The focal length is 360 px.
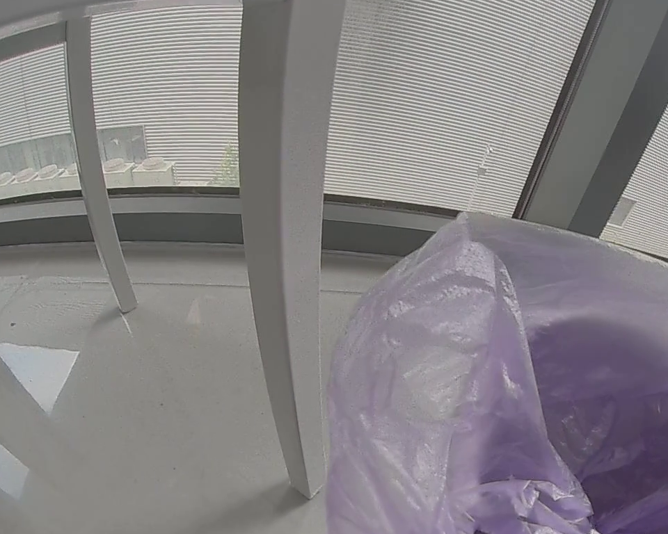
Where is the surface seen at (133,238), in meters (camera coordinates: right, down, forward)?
(-0.344, -0.059, 0.625)

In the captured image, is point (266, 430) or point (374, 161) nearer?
point (266, 430)

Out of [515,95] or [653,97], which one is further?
[515,95]

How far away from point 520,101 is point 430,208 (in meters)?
0.24

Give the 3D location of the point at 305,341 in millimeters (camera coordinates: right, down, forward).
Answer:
(-15, 38, 190)

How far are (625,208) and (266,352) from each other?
75.1cm

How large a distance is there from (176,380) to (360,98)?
1.553ft

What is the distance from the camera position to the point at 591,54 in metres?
0.44

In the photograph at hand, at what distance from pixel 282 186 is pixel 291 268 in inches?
1.45

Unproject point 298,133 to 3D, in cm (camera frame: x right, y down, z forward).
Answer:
(-1.4, -4.6, 13.0)

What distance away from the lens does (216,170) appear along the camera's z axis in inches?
25.49

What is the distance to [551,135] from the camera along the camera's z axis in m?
0.54

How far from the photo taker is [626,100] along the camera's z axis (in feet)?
1.17

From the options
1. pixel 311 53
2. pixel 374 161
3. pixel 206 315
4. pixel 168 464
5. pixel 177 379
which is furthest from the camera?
pixel 374 161

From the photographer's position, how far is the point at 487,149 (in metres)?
0.59

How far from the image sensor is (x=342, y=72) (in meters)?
0.55

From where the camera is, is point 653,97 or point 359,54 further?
point 359,54

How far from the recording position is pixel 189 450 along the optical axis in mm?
339

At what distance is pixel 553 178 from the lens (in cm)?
52.4

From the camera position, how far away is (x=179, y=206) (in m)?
0.61

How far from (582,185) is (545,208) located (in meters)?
0.10

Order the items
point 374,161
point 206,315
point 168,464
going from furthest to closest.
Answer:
point 374,161 > point 206,315 > point 168,464

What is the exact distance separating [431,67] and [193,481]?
620 mm
